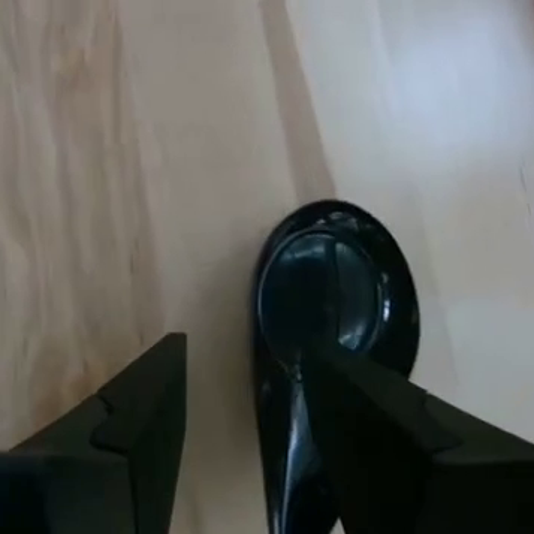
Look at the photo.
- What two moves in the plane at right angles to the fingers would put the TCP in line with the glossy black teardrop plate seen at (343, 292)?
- Slide 1.0 in to the right and 0.4 in up.
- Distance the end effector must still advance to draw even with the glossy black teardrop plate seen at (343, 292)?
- 0.7 in forward.
